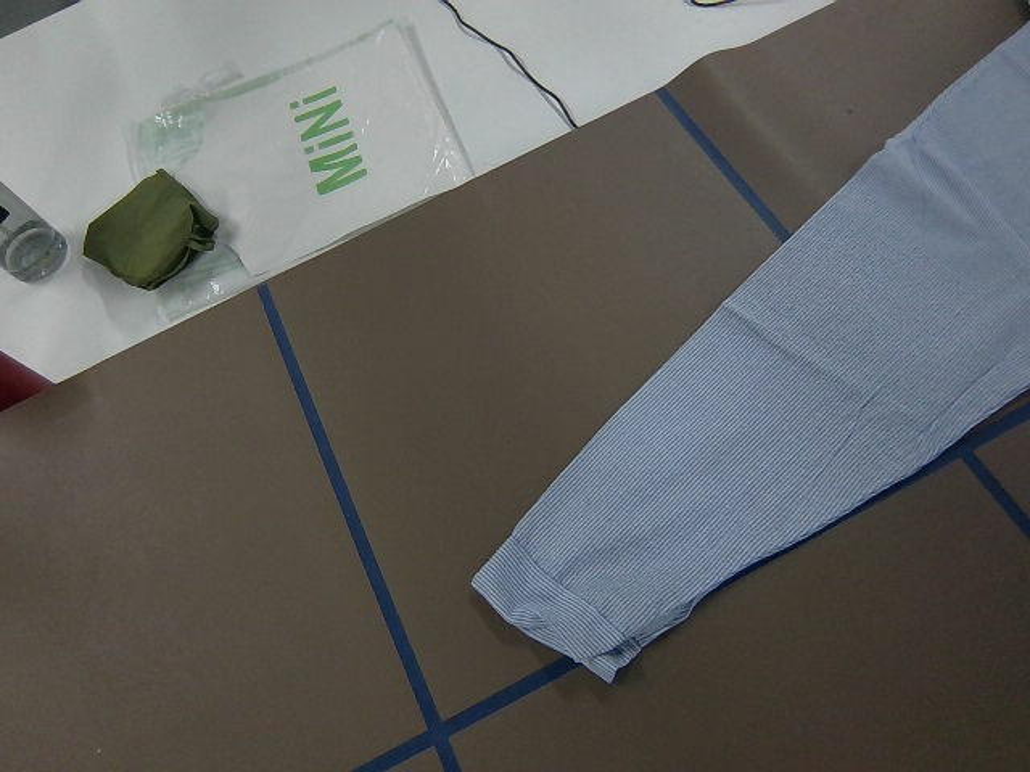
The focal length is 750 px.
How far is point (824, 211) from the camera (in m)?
0.603
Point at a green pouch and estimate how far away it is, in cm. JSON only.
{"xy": [152, 234], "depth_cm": 77.7}
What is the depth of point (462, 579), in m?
0.523
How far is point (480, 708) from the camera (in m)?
0.486
